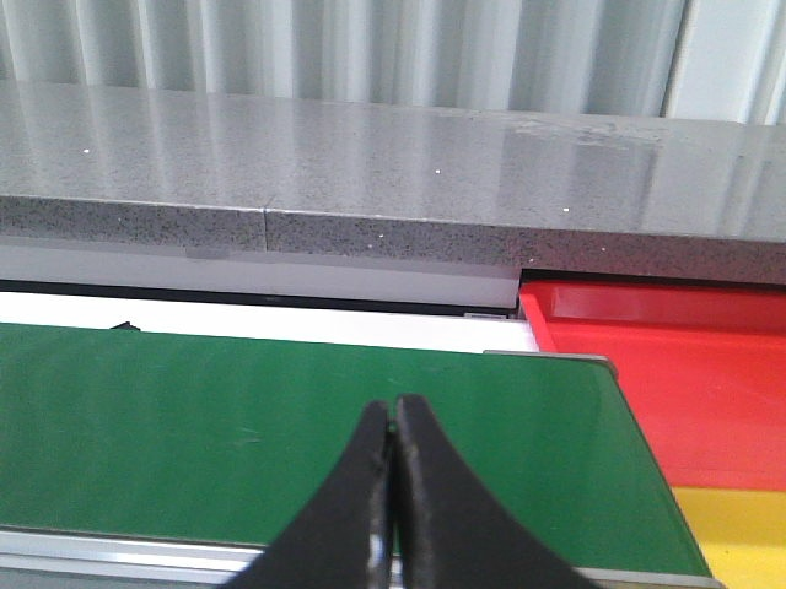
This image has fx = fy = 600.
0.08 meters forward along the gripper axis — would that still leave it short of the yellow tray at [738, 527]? yes
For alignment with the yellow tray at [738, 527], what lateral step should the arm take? 183 millimeters right, approximately.
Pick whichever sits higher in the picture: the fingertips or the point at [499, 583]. The fingertips are higher in the picture.
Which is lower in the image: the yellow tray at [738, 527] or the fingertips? In the image, the yellow tray at [738, 527] appears lower than the fingertips.
